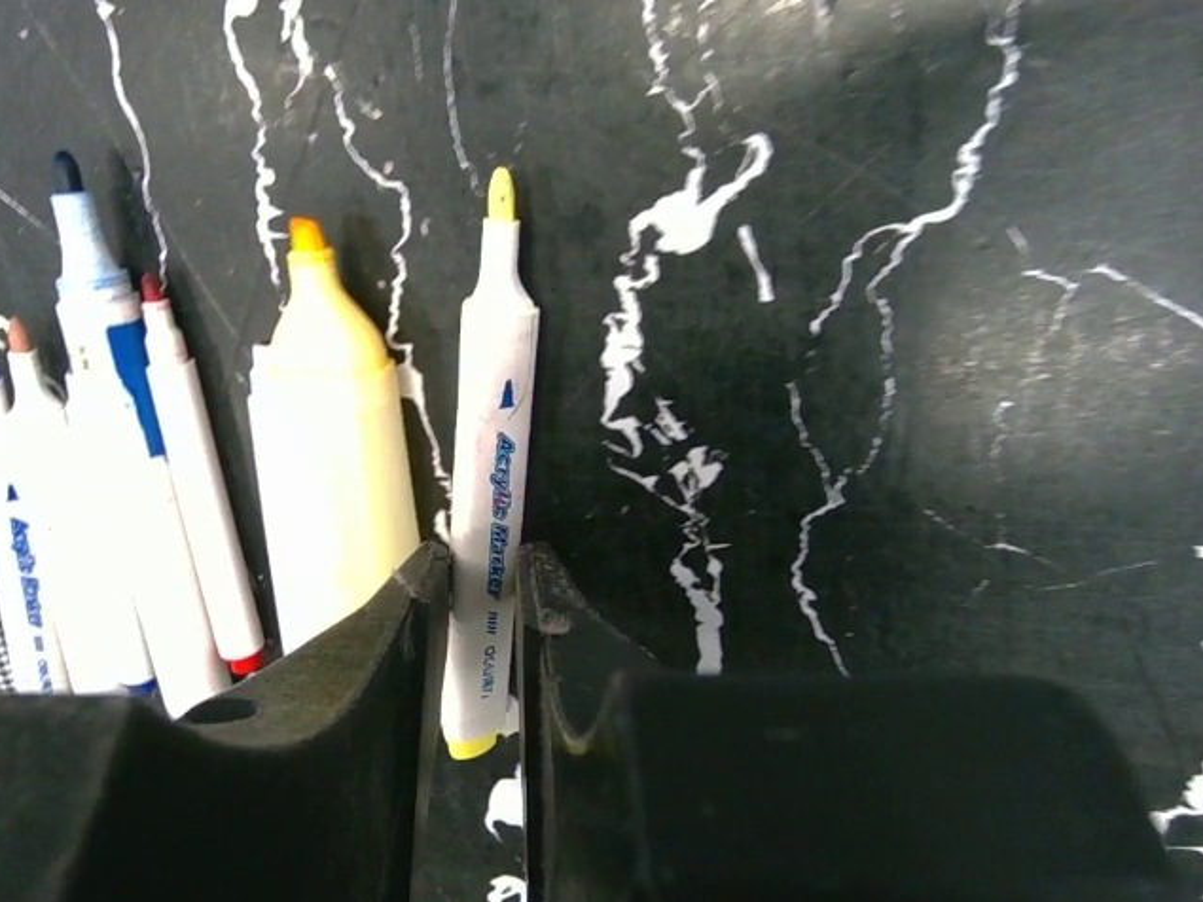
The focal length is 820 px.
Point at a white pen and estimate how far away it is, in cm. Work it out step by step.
Location: (501, 311)
Opposite edges: (456, 461), (526, 466)
Apparent size = sqrt((526 - 456)^2 + (466 - 461)^2) = 70 px
Actual size ≈ 1.2 cm
Depth = focal length * actual size / apparent size = 820 * 1.2 / 70 = 14.1 cm
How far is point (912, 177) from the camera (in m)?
0.107
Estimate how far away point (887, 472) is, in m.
0.123
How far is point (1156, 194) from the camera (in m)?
0.098
